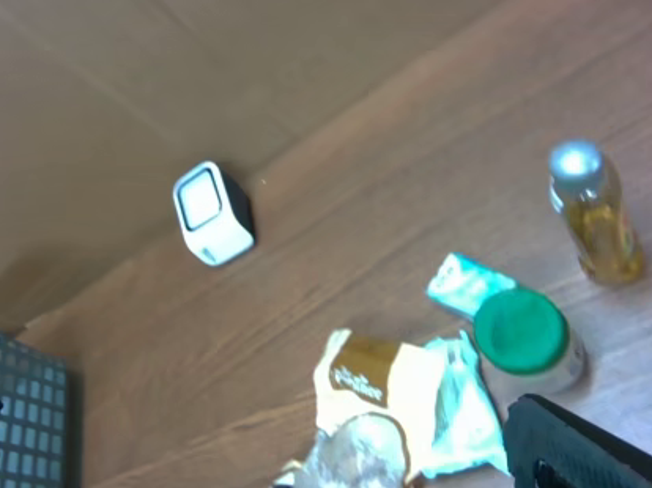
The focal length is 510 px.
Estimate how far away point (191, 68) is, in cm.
67.4
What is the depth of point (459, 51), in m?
0.664
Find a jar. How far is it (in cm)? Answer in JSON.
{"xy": [528, 342], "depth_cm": 38.3}
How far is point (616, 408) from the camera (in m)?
0.398
